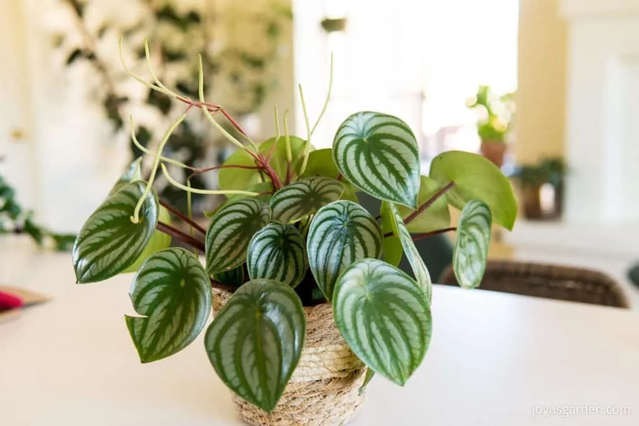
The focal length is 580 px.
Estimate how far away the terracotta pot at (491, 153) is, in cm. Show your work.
Edge pixels: (498, 140), (498, 166)
Actual size ~ 12.6 cm
Apparent size = 166 - 140 = 26 px
Depth = focal length * actual size / apparent size = 580 * 12.6 / 26 = 281.1 cm
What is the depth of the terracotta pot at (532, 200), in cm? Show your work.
Edge pixels: (530, 184), (531, 220)
Actual size ~ 15.5 cm
Apparent size = sqrt((531 - 530)**2 + (220 - 184)**2) = 36 px
Depth = focal length * actual size / apparent size = 580 * 15.5 / 36 = 249.7 cm
